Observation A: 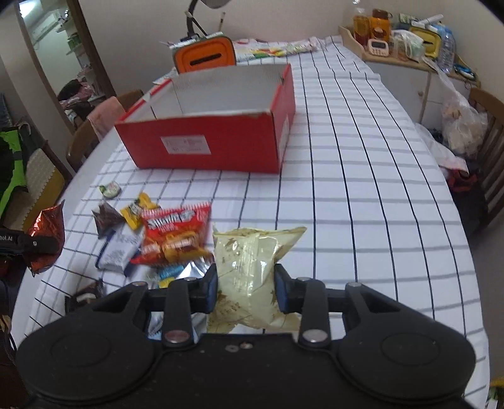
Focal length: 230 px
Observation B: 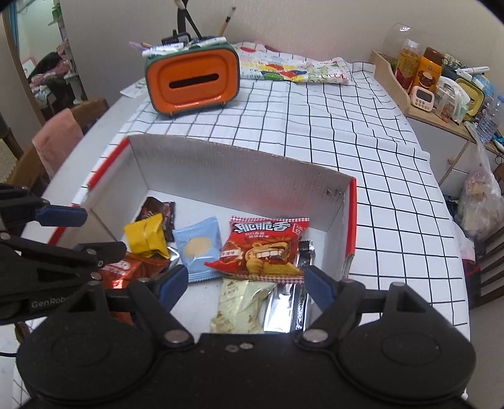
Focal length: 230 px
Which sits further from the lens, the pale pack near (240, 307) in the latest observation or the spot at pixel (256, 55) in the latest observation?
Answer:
The spot at pixel (256, 55) in the latest observation is further.
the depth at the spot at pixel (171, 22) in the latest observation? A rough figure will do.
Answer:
Approximately 60 centimeters.
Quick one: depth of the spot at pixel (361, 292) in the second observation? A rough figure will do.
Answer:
It's 8 centimeters away.
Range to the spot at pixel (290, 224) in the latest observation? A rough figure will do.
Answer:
It's roughly 26 centimeters from the lens.
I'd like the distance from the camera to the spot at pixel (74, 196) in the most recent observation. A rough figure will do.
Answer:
Maybe 34 centimeters.
